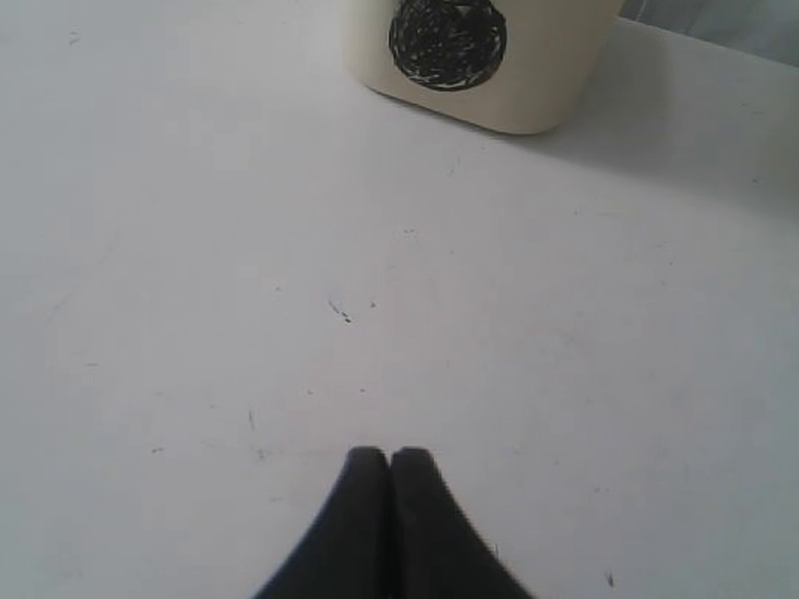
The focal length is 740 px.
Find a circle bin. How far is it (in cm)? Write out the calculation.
Pixel: (470, 68)
Edge pixels: (346, 55), (596, 55)
Apparent size = 596 - 346 = 250 px
Real size ≈ 13.4 cm
Distance = focal length × real size / apparent size = 740 × 13.4 / 250 = 39.7 cm
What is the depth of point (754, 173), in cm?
43.2
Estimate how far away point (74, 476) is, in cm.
21.6
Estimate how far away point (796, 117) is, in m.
0.496
